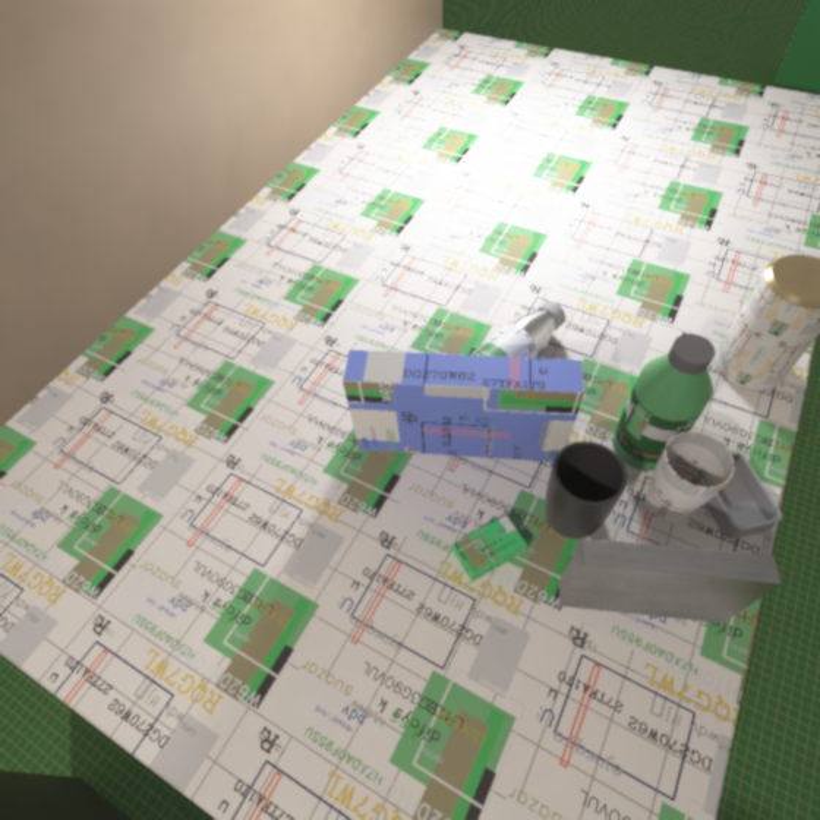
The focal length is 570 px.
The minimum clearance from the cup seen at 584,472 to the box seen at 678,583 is 3.7 cm.
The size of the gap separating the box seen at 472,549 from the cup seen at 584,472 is 3.1 cm.
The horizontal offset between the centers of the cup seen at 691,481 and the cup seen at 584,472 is 8.4 cm.
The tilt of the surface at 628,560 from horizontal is 1°.
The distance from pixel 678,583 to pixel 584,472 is 12.8 cm.
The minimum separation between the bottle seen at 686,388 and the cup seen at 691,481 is 0.9 cm.
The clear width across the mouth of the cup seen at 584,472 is 5.1 cm.
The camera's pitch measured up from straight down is 35°.
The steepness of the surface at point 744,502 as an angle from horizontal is 1°.
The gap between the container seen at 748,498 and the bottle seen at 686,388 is 1.9 cm.
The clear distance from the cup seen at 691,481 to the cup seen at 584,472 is 3.0 cm.
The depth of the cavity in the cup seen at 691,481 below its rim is 7.8 cm.
